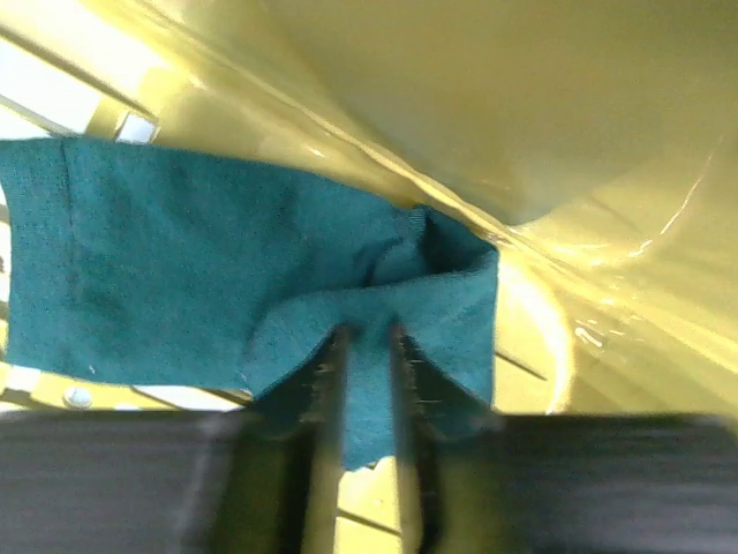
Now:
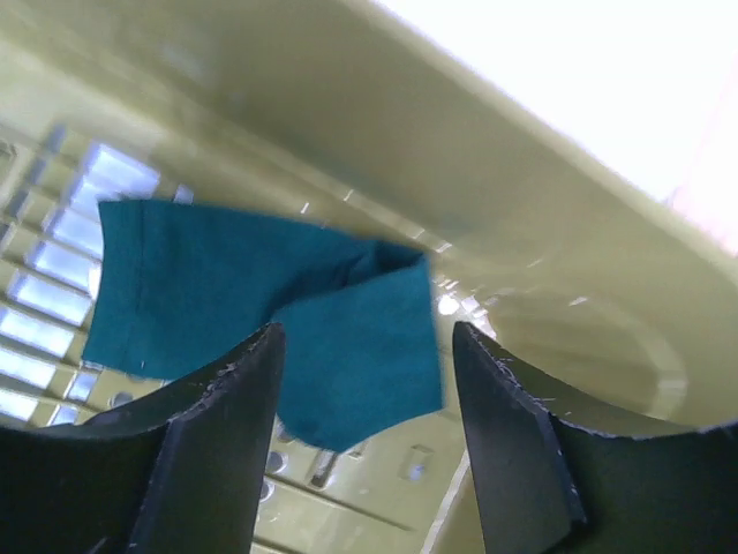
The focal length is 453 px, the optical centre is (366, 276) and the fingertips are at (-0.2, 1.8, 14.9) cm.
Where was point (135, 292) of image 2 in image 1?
[66, 278]
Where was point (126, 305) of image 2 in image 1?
[55, 294]
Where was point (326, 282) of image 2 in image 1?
[346, 269]
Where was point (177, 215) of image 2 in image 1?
[122, 163]
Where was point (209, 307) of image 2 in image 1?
[179, 298]
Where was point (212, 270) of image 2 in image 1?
[182, 248]
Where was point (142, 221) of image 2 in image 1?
[66, 173]
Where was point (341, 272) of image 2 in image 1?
[368, 259]
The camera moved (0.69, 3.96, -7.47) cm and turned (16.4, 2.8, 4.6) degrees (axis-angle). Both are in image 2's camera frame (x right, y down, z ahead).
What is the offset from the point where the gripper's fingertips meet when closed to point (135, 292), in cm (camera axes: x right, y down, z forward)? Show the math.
Same point in image 1: (66, 278)
Lens distortion: small
Without the rotation = (66, 278) rotated by (-16.4, -2.8, -4.6) degrees = (23, 442)
Shift in y = 442 - 292 = 150 px
Pixels from centre = 442 - 276 = 166 px
Depth = (focal length * move down - pixels from centre * move ahead) / shift = (453 * 3.96 - 166 * (-7.47)) / 150 = (1793.88 - (-1240.02)) / 150 = 3033.9 / 150 = 20.2 cm
Right of the camera = (x - centre x) * depth / focal length = (135 - 366) * 20.2 / 453 = -10.3 cm
Down from the camera = (y - centre y) * depth / focal length = (292 - 276) * 20.2 / 453 = 0.7 cm
Offset = (right, down, depth) - fingertips = (-10.3, 0.7, 20.2) - (-0.2, 1.8, 14.9) = (-10.1, -1.1, 5.3) cm
Would closing now pinch that exact spot? no
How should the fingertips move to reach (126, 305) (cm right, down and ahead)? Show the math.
Same point in image 1: (55, 294)
Lens distortion: small
Without the rotation = (55, 294) rotated by (-16.4, -2.8, -4.6) degrees = (8, 462)
Shift in y = 462 - 305 = 157 px
Pixels from centre = 462 - 276 = 186 px
Depth = (focal length * move down - pixels from centre * move ahead) / shift = (453 * 3.96 - 186 * (-7.47)) / 157 = (1793.88 - (-1389.42)) / 157 = 3183.3 / 157 = 20.3 cm
Right of the camera = (x - centre x) * depth / focal length = (126 - 366) * 20.3 / 453 = -10.8 cm
Down from the camera = (y - centre y) * depth / focal length = (305 - 276) * 20.3 / 453 = 1.3 cm
Offset = (right, down, depth) - fingertips = (-10.8, 1.3, 20.3) - (-0.2, 1.8, 14.9) = (-10.6, -0.5, 5.4) cm
Would closing now pinch that exact spot? no
